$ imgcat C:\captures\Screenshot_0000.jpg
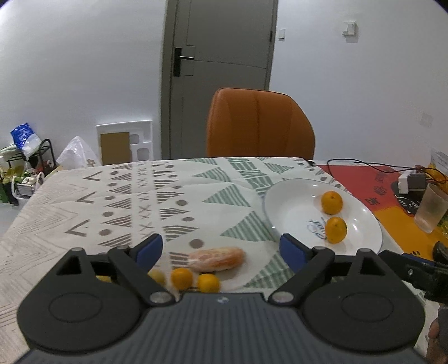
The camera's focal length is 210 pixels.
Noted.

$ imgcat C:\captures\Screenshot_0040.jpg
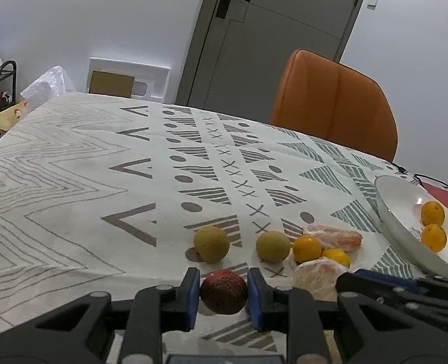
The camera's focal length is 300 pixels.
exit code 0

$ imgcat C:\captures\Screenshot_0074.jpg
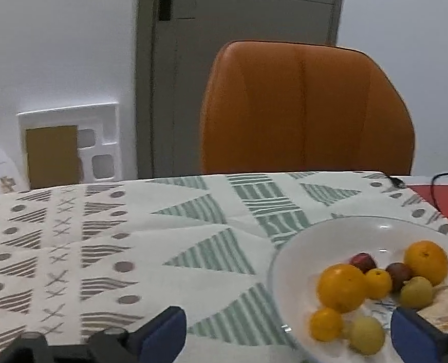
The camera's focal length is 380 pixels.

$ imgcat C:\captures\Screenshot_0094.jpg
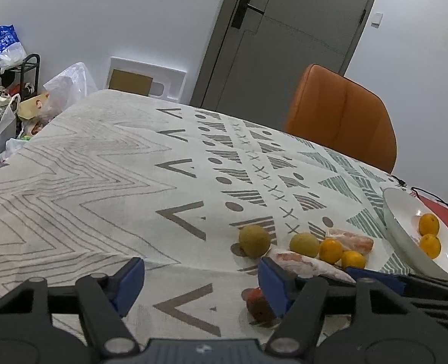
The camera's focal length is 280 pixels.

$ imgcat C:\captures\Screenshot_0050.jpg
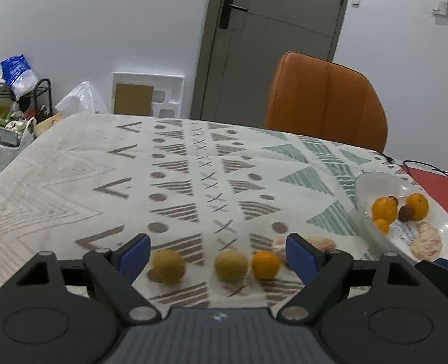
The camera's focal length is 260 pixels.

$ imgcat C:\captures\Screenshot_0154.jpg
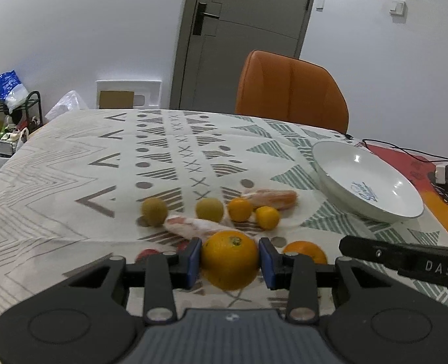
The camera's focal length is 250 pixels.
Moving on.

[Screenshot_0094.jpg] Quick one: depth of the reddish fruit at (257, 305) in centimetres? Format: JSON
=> {"answer_cm": 17.7}
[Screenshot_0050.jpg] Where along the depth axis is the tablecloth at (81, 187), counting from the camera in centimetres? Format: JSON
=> {"answer_cm": 26.2}
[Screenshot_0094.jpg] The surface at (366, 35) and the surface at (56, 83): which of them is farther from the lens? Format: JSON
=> {"answer": "surface at (366, 35)"}
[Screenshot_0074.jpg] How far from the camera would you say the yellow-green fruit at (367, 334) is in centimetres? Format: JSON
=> {"answer_cm": 22.9}
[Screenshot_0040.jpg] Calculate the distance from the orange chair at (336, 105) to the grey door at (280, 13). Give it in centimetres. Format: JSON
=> {"answer_cm": 96.9}
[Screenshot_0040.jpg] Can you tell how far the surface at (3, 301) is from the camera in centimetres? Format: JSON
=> {"answer_cm": 13.2}
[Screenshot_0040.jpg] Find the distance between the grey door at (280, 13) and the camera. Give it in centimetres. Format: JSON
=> {"answer_cm": 147.1}
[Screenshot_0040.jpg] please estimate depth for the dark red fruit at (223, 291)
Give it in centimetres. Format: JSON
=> {"answer_cm": 12.3}
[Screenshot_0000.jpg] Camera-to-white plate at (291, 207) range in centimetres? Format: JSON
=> {"answer_cm": 34.3}
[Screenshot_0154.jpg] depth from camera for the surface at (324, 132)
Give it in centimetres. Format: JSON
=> {"answer_cm": 56.8}
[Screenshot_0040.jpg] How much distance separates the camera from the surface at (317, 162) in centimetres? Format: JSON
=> {"answer_cm": 44.6}
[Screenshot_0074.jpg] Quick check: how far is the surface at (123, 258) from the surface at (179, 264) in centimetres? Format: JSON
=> {"answer_cm": 5.2}
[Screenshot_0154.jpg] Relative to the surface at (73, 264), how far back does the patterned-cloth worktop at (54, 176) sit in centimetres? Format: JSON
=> {"answer_cm": 8.0}
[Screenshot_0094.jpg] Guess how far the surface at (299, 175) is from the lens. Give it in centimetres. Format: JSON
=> {"answer_cm": 39.7}
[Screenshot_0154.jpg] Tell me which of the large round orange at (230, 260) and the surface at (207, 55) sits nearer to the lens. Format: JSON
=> {"answer": "large round orange at (230, 260)"}
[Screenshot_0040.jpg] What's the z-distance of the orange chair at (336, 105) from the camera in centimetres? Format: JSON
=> {"answer_cm": 82.9}
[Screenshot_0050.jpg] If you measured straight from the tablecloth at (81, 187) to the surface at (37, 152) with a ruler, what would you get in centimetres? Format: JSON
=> {"answer_cm": 12.1}
